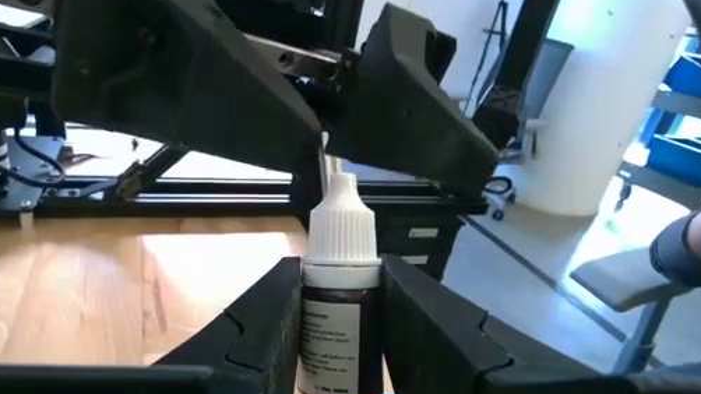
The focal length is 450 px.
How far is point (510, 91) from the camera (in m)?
0.59
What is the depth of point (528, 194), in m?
3.16
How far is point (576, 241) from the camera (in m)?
2.81
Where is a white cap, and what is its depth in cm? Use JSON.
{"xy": [341, 224], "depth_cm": 10.0}
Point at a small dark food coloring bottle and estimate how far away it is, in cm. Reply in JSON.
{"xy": [341, 344], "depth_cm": 9.3}
